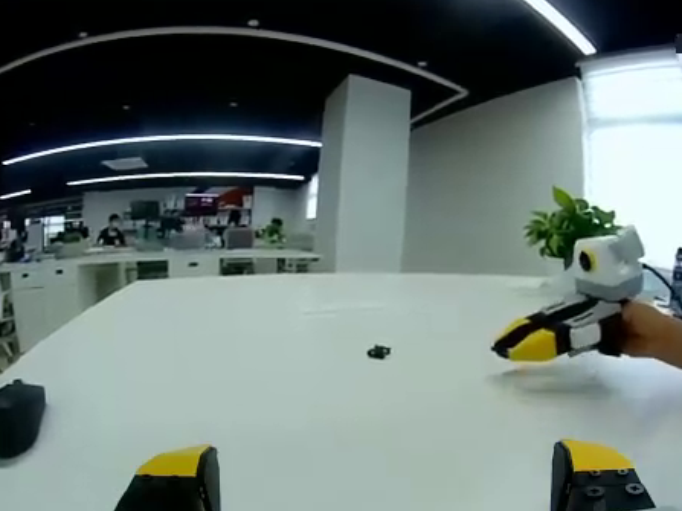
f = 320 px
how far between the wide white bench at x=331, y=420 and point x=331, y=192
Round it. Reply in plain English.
approx 10 feet
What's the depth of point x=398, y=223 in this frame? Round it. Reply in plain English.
10 feet, roughly.
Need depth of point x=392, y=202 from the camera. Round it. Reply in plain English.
Approximately 10 feet.
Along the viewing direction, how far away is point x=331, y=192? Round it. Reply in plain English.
Around 10 feet.
